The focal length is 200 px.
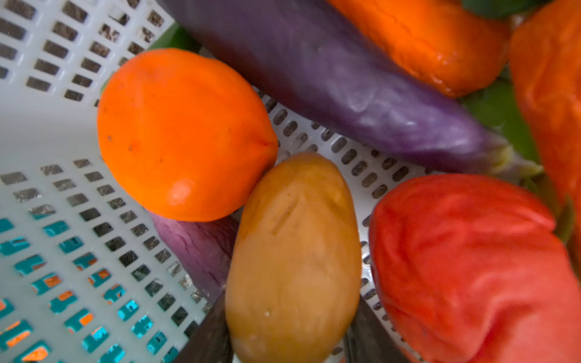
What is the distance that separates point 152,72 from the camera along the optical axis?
7.3 cm

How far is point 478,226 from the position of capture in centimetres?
6.2

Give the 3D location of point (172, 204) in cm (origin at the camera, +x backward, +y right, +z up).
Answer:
(-8.1, -4.7, -0.9)

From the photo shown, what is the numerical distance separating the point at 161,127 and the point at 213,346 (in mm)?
70

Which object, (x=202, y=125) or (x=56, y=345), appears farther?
(x=56, y=345)

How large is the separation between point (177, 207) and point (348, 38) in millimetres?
91

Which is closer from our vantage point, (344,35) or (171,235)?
(344,35)

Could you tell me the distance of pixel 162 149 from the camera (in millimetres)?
73

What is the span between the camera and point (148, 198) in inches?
3.16

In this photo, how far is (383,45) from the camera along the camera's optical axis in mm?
87

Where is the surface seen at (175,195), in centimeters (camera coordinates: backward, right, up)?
(-7.8, -4.5, -0.6)

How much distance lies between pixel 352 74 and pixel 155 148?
0.252 feet

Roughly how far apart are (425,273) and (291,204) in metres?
0.048

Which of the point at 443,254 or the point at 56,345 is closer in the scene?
the point at 443,254

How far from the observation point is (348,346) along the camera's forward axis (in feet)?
0.246

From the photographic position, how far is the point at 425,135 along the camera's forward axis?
8.0 cm

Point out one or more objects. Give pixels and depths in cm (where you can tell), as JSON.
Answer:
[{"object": "potato", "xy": [292, 239], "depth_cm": 6.8}, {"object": "white basket", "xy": [47, 126]}]

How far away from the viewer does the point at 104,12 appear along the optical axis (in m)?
0.113
